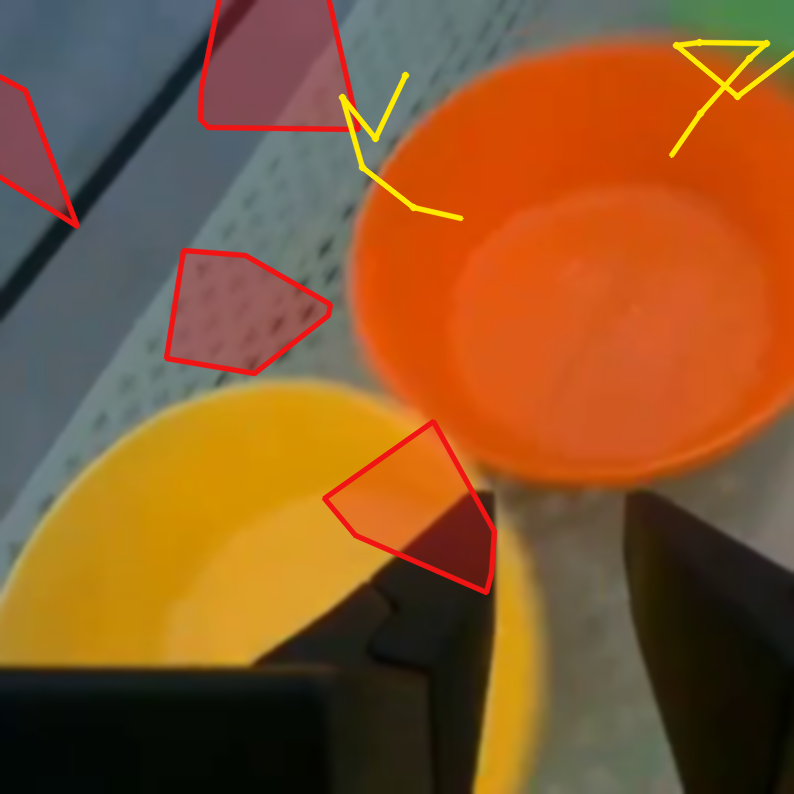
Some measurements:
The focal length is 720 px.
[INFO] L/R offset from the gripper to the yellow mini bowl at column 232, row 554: Left: 8.2 cm
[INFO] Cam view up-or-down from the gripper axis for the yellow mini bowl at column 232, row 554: Down
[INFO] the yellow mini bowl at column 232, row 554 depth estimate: 19.1 cm
